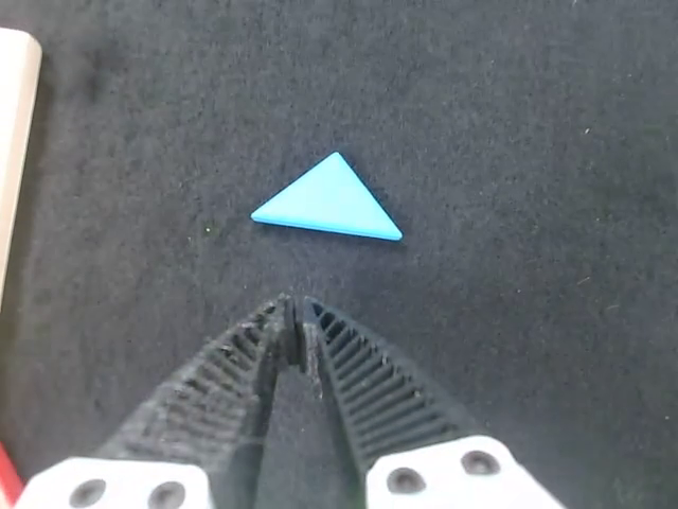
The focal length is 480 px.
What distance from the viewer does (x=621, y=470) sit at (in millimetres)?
156

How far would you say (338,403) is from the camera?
0.302 feet

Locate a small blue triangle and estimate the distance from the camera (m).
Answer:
[327, 202], 0.150 m

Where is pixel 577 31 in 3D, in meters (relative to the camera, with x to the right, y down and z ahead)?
(0.087, -0.077, 0.171)

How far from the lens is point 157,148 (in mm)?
158

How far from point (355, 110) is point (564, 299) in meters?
0.094

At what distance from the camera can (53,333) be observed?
0.151 meters

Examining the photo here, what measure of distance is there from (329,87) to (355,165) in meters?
0.028

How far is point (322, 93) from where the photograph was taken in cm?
16.3

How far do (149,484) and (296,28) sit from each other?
0.476 ft

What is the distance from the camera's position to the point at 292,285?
156 mm

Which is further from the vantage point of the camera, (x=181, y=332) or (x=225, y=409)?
(x=181, y=332)

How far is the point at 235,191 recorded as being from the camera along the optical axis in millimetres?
158

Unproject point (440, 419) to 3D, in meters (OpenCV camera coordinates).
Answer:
(0.019, 0.031, 0.087)

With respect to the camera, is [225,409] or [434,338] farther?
[434,338]

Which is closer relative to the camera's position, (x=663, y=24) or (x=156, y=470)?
(x=156, y=470)

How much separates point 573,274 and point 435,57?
8.7 centimetres

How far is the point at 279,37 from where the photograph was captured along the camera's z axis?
16.4 cm
